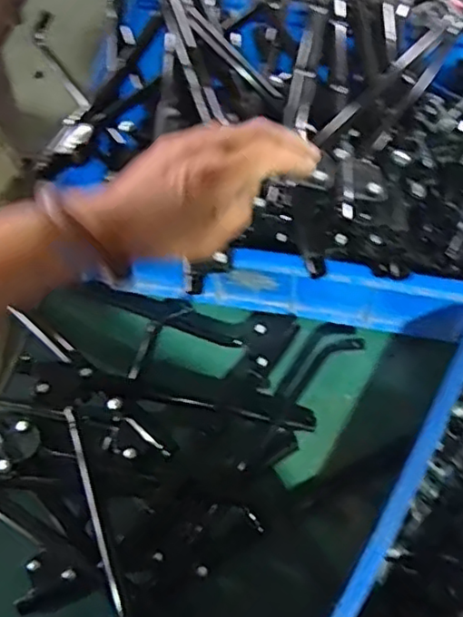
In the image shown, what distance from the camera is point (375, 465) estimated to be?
0.671m

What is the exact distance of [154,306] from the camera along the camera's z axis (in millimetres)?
764

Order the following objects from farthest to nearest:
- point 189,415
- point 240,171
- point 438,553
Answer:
point 189,415 > point 438,553 > point 240,171

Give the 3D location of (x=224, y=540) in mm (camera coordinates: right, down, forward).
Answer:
(-5, 235, 642)

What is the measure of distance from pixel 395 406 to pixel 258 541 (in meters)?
0.206

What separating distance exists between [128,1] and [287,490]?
0.576 meters

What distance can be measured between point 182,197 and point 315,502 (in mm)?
400

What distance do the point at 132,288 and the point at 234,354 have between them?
145 millimetres

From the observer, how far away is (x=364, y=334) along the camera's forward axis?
0.731 meters

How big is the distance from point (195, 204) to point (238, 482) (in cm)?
35.7

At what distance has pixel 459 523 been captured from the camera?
24.41 inches

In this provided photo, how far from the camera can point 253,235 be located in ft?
2.162

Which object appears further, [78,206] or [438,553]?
[438,553]

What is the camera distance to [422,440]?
54.1 centimetres

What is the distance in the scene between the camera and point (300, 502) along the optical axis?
2.153 feet

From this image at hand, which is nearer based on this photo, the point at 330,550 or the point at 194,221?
the point at 194,221

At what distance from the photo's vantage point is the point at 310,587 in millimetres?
626

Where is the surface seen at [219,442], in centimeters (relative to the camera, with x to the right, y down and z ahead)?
(-1.1, 13.9, 65.7)

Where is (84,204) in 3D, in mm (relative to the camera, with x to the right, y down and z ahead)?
(-93, -66, 408)

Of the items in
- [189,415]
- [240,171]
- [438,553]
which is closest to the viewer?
[240,171]

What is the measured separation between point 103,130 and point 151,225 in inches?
10.39

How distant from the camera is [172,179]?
1.270 feet

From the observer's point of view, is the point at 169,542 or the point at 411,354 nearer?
the point at 169,542
